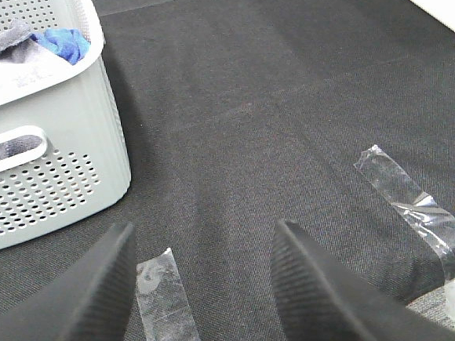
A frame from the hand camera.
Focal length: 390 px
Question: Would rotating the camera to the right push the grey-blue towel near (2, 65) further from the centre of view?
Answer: yes

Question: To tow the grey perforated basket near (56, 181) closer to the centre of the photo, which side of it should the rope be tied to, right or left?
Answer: right

